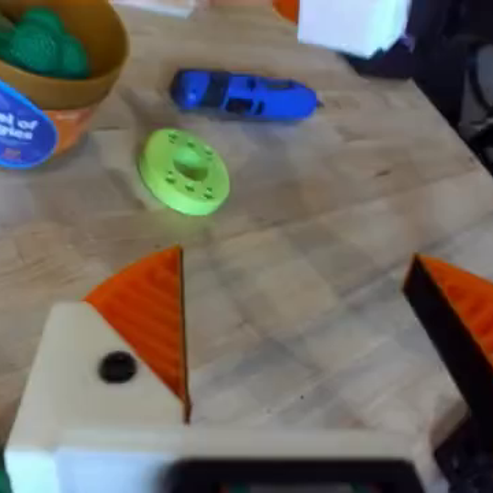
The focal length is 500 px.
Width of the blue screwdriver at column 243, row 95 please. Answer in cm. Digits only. 4.5
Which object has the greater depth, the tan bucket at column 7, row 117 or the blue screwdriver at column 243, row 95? blue screwdriver
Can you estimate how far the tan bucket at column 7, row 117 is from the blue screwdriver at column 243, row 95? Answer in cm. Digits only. 28.7
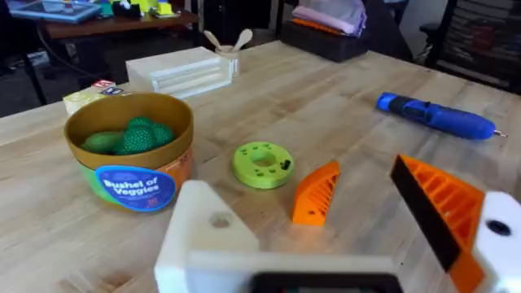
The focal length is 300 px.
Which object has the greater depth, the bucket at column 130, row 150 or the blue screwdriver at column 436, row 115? blue screwdriver
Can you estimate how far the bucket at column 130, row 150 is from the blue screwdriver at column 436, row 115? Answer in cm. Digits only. 53.6
